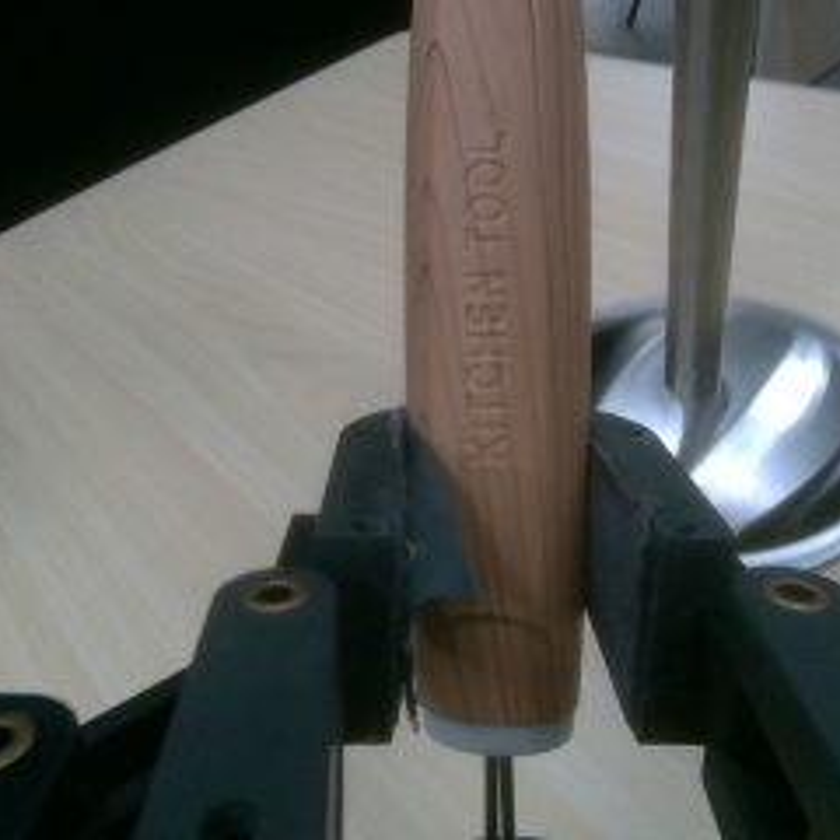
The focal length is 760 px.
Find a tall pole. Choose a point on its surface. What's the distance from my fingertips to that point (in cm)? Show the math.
Where the fingertips would meet: at (478, 478), depth ≈ 11.2 cm
Tall pole: at (708, 180), depth ≈ 20.2 cm
Forward = object depth - fingertip depth = 20.2 - 11.2 = 9.0 cm
Right of the fingertips ≈ 6.9 cm
Down from the fingertips ≈ -7.3 cm
Distance = sqrt(forward^2 + right^2 + down^2) = sqrt(9.0^2 + 6.9^2 + (-7.3)^2) = 13.5 cm
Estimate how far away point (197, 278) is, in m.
0.41
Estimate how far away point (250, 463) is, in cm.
30.4
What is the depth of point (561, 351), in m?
0.09
